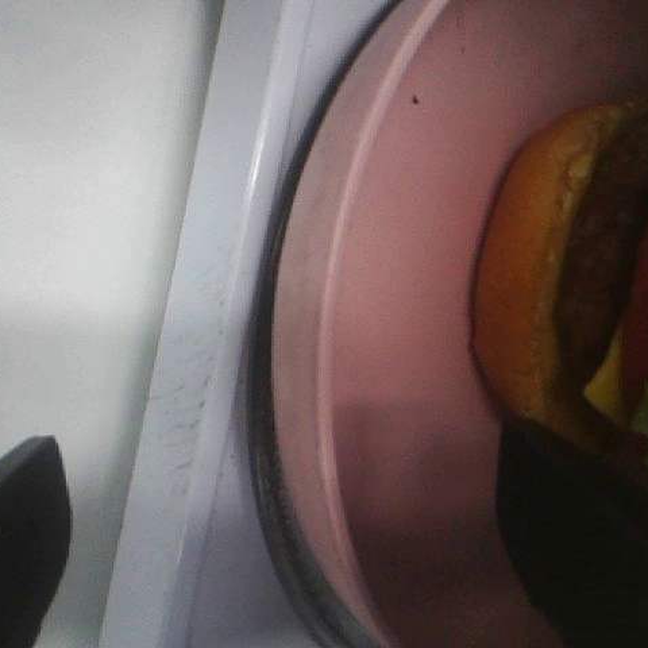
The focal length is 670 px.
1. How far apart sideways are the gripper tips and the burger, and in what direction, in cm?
right by 7.8
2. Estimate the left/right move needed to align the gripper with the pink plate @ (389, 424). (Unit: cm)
right by 3.3
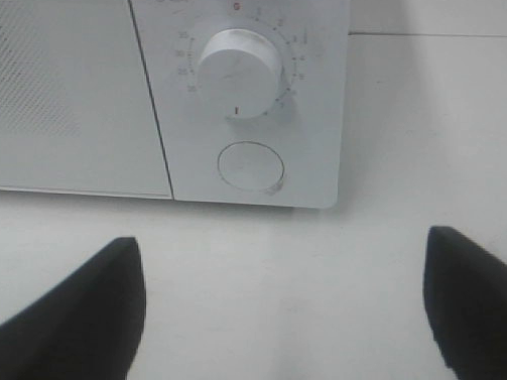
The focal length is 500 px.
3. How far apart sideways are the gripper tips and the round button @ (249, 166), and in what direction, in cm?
left by 1.1
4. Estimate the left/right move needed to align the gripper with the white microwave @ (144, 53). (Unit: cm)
left by 5.7
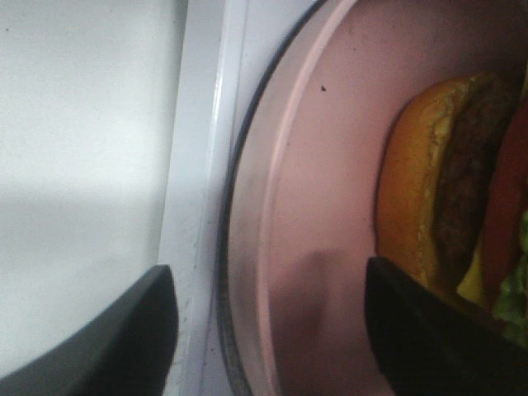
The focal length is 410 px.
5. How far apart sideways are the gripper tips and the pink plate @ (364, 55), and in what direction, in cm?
right by 3.8
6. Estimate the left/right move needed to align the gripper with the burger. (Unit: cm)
right by 6.5
